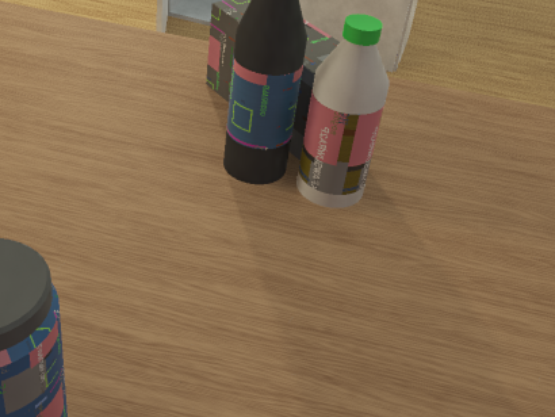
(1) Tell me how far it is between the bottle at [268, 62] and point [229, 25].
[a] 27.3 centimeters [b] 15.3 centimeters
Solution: b
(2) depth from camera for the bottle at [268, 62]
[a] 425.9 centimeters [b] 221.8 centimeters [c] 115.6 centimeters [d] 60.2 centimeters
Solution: d
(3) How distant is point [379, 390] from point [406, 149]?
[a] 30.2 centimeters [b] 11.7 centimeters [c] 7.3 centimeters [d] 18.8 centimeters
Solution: a
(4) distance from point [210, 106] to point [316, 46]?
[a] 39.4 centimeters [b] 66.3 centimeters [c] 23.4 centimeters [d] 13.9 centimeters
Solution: d
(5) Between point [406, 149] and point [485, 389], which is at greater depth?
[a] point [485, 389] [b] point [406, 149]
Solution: b
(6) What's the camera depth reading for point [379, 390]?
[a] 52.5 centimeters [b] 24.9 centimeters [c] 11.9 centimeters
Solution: a
